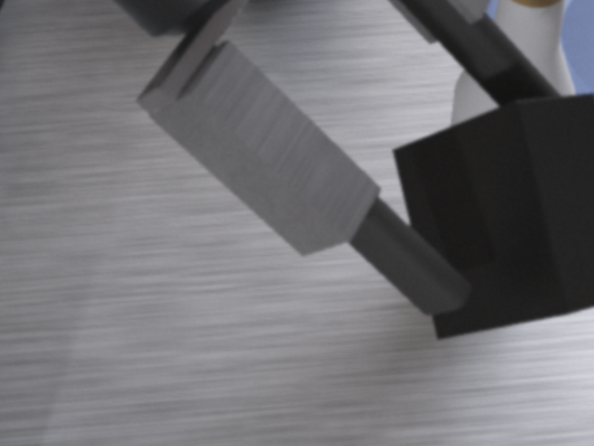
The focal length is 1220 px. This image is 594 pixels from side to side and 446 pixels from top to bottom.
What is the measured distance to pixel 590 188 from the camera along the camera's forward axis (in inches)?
14.98

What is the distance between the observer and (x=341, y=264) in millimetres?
710

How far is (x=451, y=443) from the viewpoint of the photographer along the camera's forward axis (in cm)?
64.3

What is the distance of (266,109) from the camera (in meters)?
0.34

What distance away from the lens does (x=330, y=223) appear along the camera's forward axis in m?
0.34

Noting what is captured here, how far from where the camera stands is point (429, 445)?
643 millimetres

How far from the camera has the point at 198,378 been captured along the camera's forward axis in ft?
2.20

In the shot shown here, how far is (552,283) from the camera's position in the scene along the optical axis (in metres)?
0.37

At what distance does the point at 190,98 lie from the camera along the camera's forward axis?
0.33 metres
